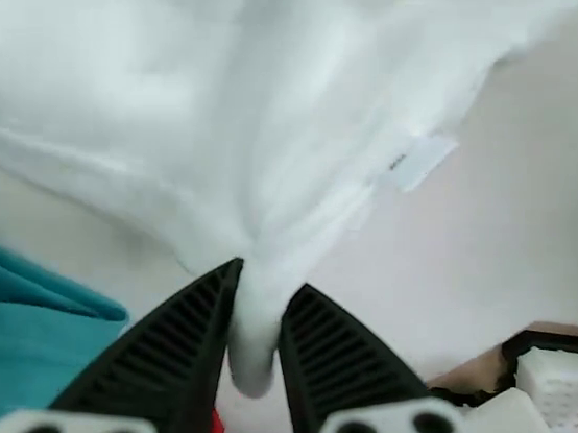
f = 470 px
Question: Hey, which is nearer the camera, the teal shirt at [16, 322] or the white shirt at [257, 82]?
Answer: white shirt

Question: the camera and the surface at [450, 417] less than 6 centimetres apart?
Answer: nope

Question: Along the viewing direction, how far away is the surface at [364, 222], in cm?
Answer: 18.0

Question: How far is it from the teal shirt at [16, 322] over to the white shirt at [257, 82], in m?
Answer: 0.115

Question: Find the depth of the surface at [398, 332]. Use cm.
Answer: 21.6

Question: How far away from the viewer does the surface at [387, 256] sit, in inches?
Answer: 7.5

